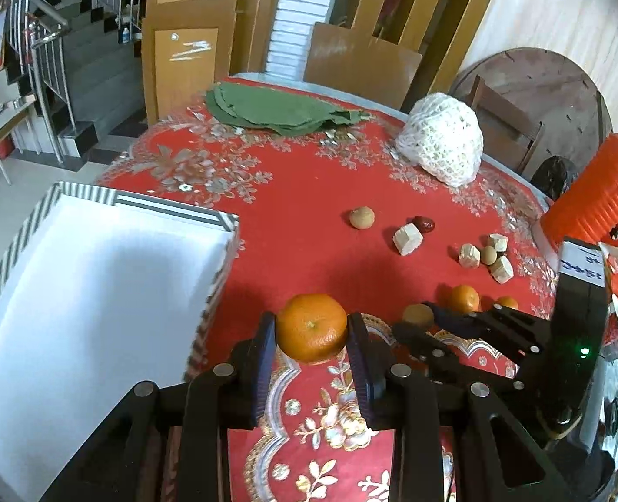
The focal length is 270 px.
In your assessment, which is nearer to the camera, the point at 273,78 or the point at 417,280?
the point at 417,280

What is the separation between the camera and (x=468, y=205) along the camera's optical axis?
1.202 feet

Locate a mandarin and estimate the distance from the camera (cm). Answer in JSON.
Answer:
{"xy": [311, 327], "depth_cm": 10.5}

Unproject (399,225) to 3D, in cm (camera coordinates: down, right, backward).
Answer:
(-3.0, 10.4, -29.6)

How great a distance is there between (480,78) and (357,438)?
41.81 inches

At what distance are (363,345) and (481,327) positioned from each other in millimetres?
141

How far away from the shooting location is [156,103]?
90.2 centimetres

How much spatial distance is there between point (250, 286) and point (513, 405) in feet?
0.678

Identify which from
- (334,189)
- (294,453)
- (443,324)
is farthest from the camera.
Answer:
(334,189)

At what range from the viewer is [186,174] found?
0.898 feet

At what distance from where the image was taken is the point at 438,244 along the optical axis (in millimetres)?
294

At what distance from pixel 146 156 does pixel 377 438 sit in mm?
385

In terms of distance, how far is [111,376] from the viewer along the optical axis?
0.138 m

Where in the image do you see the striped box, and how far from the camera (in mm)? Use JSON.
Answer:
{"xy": [96, 277], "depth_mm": 177}

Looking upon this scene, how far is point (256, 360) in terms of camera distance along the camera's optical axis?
0.083 m

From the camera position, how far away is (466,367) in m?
0.136

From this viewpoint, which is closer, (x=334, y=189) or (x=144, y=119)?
(x=334, y=189)

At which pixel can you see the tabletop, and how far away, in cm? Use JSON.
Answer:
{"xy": [305, 199], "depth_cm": 28.6}

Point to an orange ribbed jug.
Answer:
(605, 191)

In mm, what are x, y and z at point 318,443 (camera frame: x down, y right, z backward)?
(133, 7, -150)

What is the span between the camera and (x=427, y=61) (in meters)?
0.796
